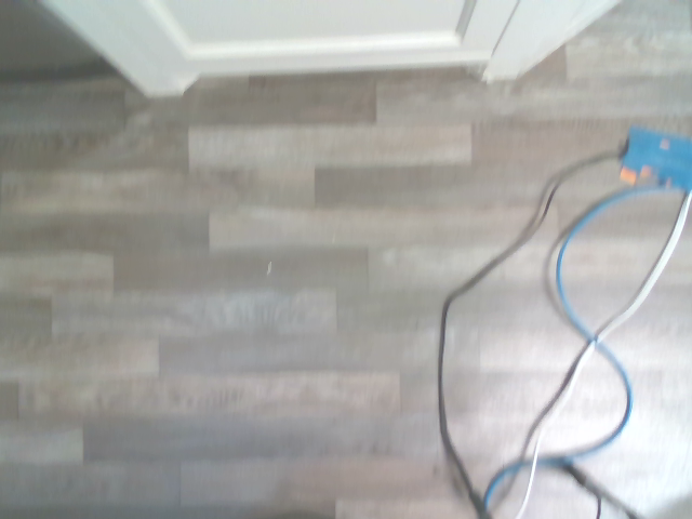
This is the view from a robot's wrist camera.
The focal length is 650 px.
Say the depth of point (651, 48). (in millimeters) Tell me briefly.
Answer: The estimated depth of point (651, 48) from the camera is 1035 millimeters.
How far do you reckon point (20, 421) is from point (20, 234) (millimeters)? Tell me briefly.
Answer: Point (20, 421) and point (20, 234) sit about 292 millimeters from each other.
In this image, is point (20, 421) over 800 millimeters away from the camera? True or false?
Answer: True.
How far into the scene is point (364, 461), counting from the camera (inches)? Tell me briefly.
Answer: Along the camera's viewing axis, point (364, 461) is 39.9 inches out.
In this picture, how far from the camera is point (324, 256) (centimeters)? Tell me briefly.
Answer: The camera is separated from point (324, 256) by 102.9 centimeters.
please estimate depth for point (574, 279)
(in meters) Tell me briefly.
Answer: Point (574, 279) is at a depth of 1.021 meters.
